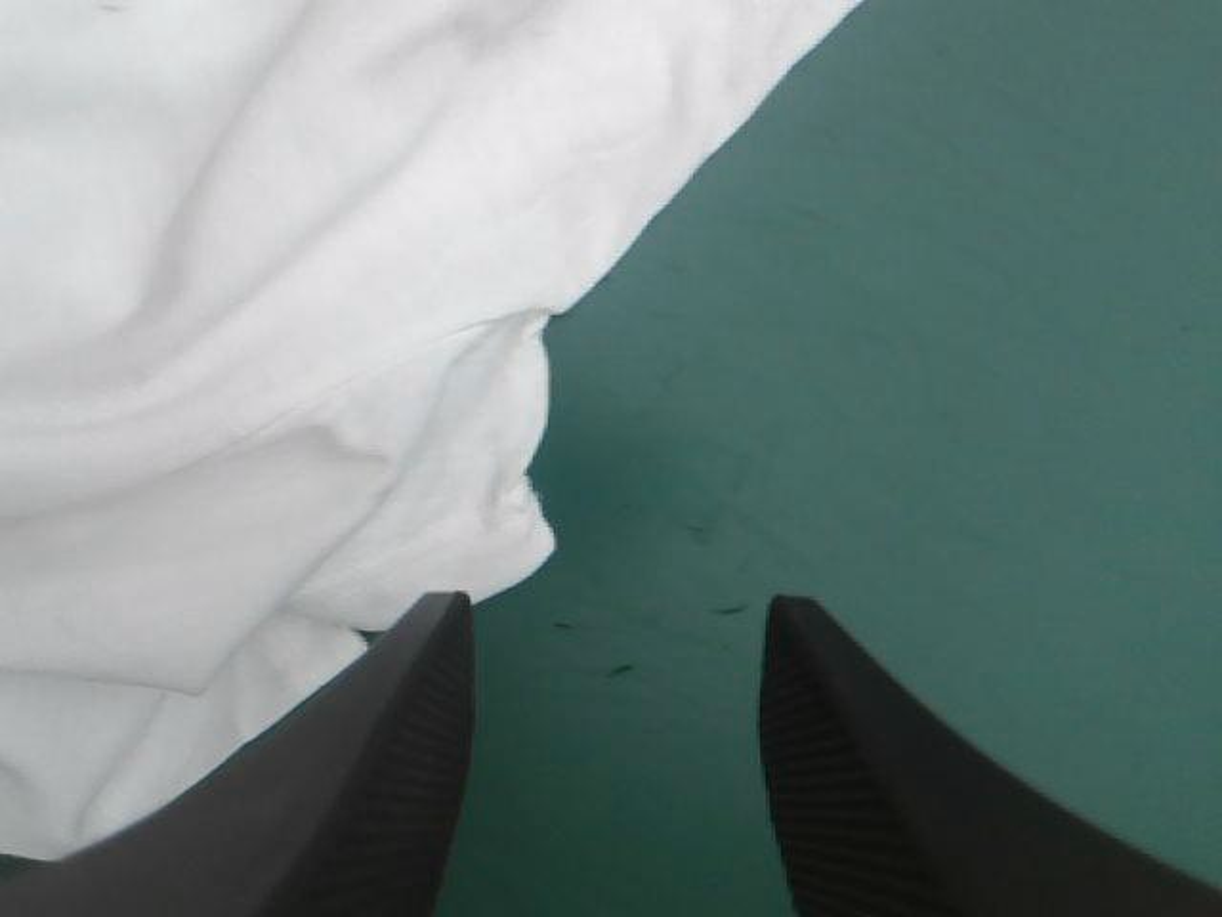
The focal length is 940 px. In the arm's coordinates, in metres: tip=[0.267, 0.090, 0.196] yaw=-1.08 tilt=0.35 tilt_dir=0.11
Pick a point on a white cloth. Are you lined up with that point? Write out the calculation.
White cloth: at (298, 228)
Spot straight below the gripper: (552, 524)
Gap right in the image ≈ -0.059 m
Gap up in the image ≈ 0.069 m
Image right, in the arm's axes = (cos(yaw), sin(yaw)) = (cos(-1.08), sin(-1.08)) = (0.471, -0.882)
Image up, in the arm's axes = (-sin(yaw), cos(yaw)) = (0.882, 0.471)
Move = gap right * image right + gap up * image up = -0.059 * (0.471, -0.882) + 0.069 * (0.882, 0.471) = (0.033, 0.085) m
Goal = tip + move = (0.267, 0.090) + (0.033, 0.085) = (0.300, 0.175) m
Length of the move = sqrt(0.033^2 + 0.085^2) = 0.091 m
Lined up (within 0.02 m)? 0.091 >= 0.02, so no
